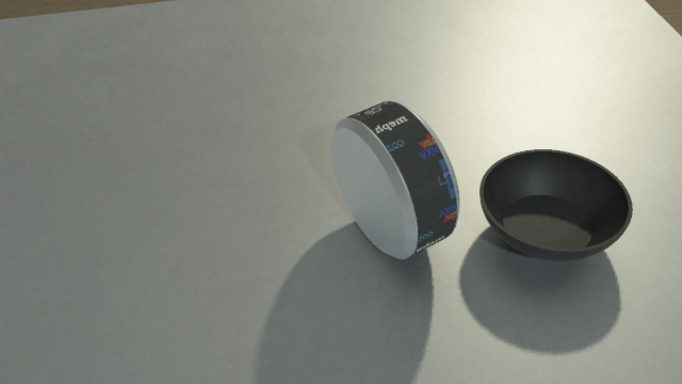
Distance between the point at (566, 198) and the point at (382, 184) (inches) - 5 inches
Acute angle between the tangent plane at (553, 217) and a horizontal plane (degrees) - 0°
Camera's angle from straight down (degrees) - 46°
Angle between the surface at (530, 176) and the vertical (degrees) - 36°
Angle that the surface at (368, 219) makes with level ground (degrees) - 90°
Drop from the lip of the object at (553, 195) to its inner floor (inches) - 1 inch
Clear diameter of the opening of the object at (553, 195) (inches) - 3 inches
